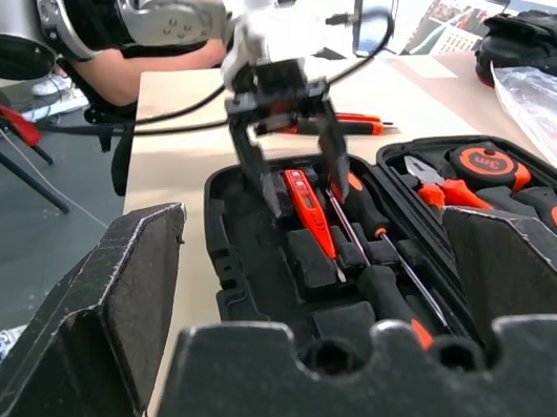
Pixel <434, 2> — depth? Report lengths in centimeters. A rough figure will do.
109 centimeters
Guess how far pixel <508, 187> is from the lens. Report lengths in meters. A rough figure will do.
0.33 meters
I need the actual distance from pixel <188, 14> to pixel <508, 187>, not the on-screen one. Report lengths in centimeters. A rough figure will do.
28 centimeters
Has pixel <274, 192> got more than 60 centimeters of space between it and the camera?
No
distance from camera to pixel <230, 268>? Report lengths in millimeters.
256 millimeters
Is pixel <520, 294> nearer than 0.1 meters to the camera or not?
Yes
